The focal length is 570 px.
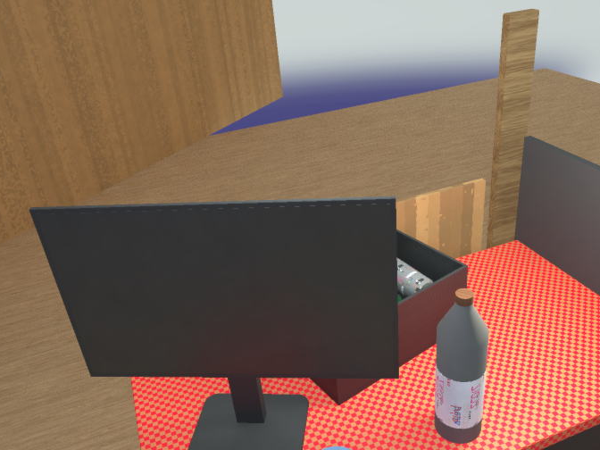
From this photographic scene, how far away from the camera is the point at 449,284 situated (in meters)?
1.23

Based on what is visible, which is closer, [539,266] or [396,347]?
[396,347]

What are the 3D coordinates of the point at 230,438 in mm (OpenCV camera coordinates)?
(-133, 413, 1097)

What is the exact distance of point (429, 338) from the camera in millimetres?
1258

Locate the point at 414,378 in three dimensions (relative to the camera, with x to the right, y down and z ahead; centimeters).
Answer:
(24.5, 32.7, 119.7)

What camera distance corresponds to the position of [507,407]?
1102 millimetres

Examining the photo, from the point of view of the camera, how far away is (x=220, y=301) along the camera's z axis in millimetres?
971

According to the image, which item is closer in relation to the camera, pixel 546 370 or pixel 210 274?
pixel 210 274

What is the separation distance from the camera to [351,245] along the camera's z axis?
885 millimetres

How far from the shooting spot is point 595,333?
4.127ft

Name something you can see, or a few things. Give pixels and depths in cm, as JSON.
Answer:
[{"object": "bottle", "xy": [461, 370], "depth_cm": 95.5}]

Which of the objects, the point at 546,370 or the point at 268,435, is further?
the point at 546,370

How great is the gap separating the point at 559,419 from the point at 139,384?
87.6 cm

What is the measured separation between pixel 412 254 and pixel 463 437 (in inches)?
18.92

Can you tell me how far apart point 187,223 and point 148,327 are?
23.7cm

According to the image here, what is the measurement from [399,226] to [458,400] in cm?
77.8

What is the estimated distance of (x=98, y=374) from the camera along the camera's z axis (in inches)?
43.12

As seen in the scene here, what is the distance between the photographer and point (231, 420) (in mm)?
1136
